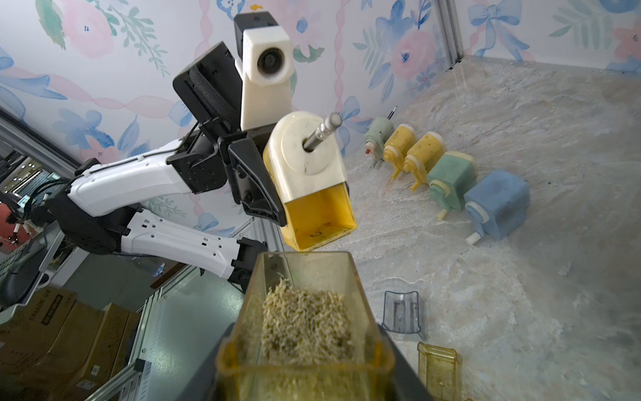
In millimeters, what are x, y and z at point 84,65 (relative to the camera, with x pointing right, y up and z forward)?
(-510, 273, 509)

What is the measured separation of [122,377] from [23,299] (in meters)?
0.384

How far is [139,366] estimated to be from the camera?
2.204 ft

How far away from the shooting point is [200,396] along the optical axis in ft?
0.187

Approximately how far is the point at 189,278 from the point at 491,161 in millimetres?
912

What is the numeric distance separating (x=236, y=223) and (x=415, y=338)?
0.661 meters

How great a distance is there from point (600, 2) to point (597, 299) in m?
0.474

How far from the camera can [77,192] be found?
330mm

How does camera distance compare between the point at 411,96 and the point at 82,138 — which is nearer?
the point at 82,138

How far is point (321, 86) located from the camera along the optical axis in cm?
70.6

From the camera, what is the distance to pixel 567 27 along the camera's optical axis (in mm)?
504

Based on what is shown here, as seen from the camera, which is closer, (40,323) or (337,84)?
(337,84)

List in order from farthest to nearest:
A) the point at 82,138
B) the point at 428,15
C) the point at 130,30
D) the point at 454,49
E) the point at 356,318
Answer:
1. the point at 454,49
2. the point at 428,15
3. the point at 82,138
4. the point at 130,30
5. the point at 356,318

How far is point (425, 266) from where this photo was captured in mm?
444

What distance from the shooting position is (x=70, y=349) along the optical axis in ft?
5.291

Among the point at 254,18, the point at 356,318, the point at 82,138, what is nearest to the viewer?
the point at 356,318

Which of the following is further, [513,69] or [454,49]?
[454,49]

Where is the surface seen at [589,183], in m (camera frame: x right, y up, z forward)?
(0.404, 0.024, 0.389)

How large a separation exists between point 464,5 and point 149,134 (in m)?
0.883

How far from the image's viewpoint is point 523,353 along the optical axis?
12.52 inches

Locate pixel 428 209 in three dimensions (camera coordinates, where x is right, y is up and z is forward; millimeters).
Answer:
(214, -17, 505)

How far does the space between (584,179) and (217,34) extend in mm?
740

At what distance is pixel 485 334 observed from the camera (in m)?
0.348
